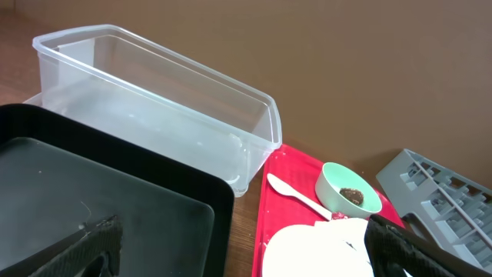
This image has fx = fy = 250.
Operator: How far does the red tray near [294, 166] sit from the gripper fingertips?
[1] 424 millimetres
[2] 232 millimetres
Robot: [1] 424 millimetres
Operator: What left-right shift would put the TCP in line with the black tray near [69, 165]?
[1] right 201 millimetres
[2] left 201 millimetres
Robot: [2] left 201 millimetres
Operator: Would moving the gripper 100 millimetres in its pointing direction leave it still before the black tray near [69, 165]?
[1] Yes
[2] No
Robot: [1] Yes
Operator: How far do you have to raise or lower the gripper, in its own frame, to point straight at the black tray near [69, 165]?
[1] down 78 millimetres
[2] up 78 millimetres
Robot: [1] down 78 millimetres
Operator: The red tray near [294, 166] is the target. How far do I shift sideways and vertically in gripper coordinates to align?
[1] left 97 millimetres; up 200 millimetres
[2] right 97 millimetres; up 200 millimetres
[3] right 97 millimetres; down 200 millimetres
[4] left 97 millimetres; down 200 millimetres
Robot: [3] right 97 millimetres; down 200 millimetres
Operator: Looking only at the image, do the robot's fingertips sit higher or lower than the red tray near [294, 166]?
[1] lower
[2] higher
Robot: [1] lower
